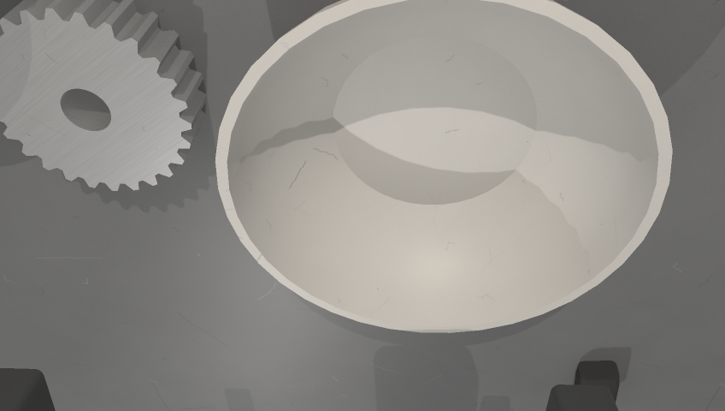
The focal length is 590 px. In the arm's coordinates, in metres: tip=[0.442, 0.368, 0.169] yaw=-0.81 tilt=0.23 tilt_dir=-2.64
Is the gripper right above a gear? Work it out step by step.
Gear: pixel (108, 68)
Where the gripper would land: (346, 124)
Error right in the picture ≈ -0.063 m
Error up in the picture ≈ 0.021 m
Picture right, in the arm's axes = (cos(yaw), sin(yaw)) = (cos(-0.81), sin(-0.81)) = (0.689, -0.724)
Picture up, in the arm's axes = (-sin(yaw), cos(yaw)) = (0.724, 0.689)
Move = error right × picture right + error up × picture up = -0.063 × (0.689, -0.724) + 0.021 × (0.724, 0.689) = (-0.028, 0.060) m
Target = tip + move = (0.442, 0.368) + (-0.028, 0.060) = (0.414, 0.428) m
Length of the move = √((-0.028)² + 0.060²) = 0.066 m
Lined up (within 0.02 m)? 0.066 ≥ 0.02, so no
